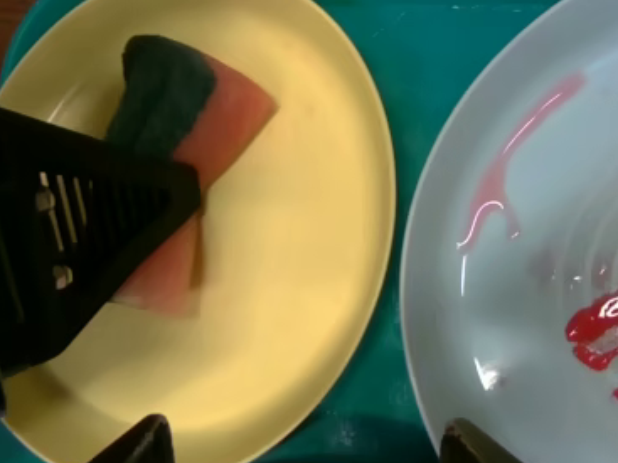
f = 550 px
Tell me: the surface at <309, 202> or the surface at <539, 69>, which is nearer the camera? surface at <539, 69>
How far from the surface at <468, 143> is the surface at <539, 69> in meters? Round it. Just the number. 0.03
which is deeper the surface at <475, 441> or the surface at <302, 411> surface at <302, 411>
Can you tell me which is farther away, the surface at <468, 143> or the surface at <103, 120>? surface at <103, 120>
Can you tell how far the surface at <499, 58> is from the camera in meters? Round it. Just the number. 0.16
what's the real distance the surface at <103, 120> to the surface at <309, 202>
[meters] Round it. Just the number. 0.10
